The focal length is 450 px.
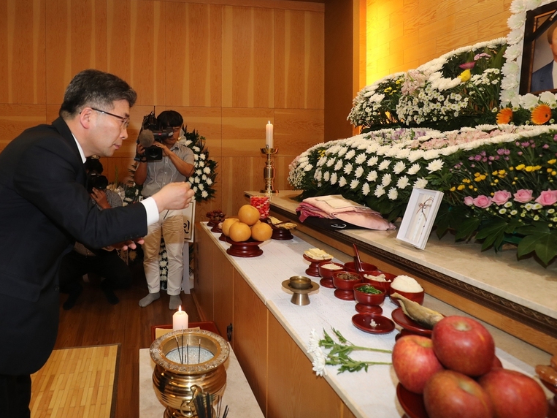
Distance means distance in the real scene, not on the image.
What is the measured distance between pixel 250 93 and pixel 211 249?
2959 mm

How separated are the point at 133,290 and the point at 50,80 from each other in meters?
2.52

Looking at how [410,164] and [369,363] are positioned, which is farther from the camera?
[410,164]

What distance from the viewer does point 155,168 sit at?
153 inches

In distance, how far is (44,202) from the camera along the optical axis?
1.25 metres

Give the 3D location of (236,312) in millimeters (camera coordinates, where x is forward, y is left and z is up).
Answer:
(2146, 200, -493)

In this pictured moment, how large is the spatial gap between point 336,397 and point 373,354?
179 millimetres

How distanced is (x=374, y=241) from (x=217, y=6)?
4.37m

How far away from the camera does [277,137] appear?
5.57 metres

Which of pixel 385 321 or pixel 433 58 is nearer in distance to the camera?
pixel 385 321

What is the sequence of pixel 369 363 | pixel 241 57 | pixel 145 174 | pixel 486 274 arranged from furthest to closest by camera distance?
1. pixel 241 57
2. pixel 145 174
3. pixel 486 274
4. pixel 369 363

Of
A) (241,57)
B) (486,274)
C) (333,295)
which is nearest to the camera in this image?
(486,274)

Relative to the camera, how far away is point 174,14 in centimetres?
513

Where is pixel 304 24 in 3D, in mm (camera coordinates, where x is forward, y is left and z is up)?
(5566, -318, 2261)

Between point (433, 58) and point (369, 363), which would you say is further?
point (433, 58)

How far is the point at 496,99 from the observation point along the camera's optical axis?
2.13 meters

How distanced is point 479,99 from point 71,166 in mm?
1826

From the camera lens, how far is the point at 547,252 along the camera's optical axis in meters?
1.26

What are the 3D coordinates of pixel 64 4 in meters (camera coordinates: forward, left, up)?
(4.81, 2.33, 2.23)

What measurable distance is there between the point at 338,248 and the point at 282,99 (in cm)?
357

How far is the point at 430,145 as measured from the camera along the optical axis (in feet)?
6.41

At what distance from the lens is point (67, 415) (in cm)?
224

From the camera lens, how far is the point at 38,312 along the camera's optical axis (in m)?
1.39
